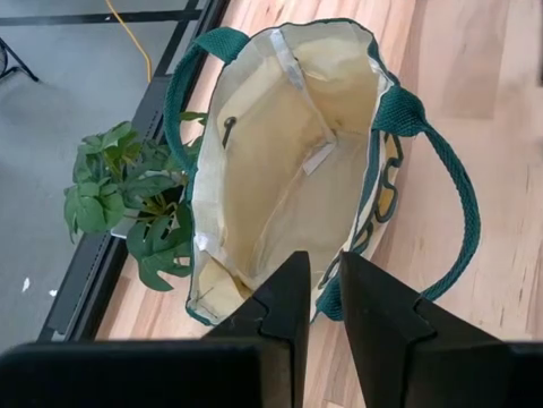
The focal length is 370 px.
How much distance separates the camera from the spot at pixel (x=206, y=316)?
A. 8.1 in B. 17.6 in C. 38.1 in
A
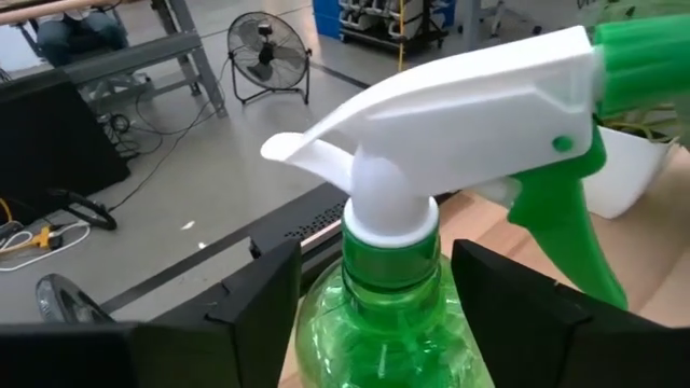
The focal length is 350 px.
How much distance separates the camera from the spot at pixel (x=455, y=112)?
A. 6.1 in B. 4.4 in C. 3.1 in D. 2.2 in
C
